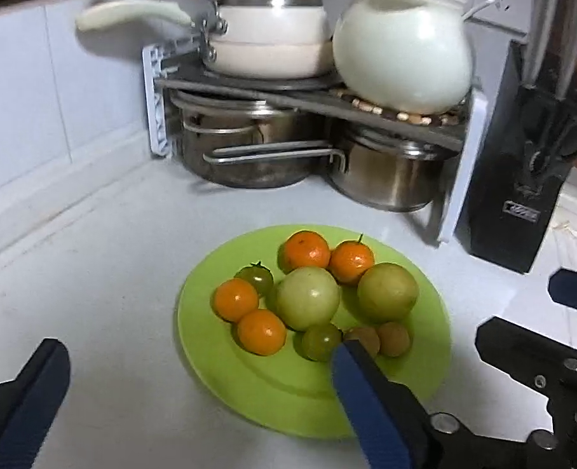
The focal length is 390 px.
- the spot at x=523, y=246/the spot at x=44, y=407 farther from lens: the spot at x=523, y=246
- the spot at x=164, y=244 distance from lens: 38.1cm
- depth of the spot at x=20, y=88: 31.7cm
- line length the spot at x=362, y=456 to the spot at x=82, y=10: 50.6cm
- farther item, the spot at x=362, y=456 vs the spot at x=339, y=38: the spot at x=339, y=38
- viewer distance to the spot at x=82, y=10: 34.8cm
